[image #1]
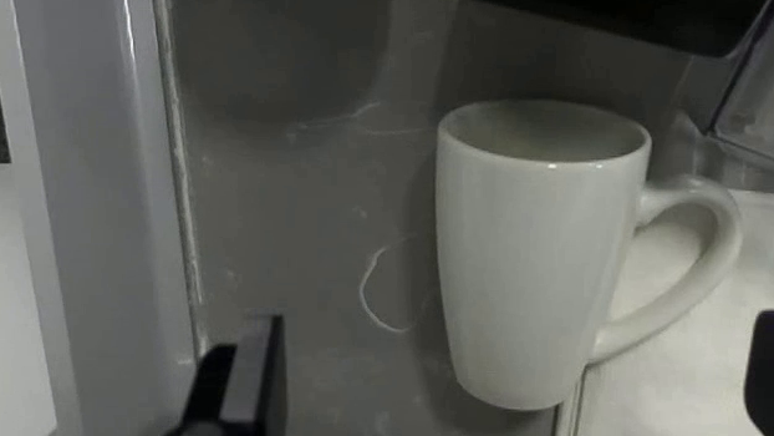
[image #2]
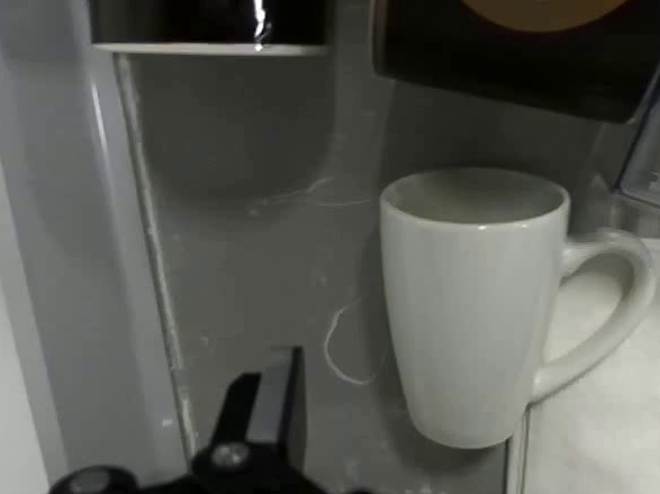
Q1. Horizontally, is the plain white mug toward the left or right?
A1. right

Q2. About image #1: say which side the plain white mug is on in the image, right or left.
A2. right

